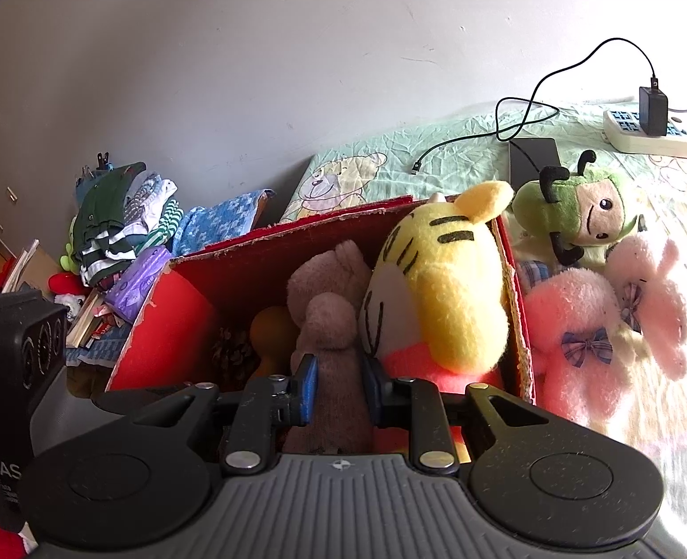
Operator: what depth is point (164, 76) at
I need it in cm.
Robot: 53.7 centimetres.
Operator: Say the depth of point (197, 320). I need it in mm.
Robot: 319 millimetres.
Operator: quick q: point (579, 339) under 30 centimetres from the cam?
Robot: Yes.
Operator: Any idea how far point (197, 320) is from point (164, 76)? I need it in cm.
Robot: 58.0 centimetres.
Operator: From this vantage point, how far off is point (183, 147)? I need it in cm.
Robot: 68.6 centimetres.
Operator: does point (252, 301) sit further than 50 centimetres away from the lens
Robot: No.
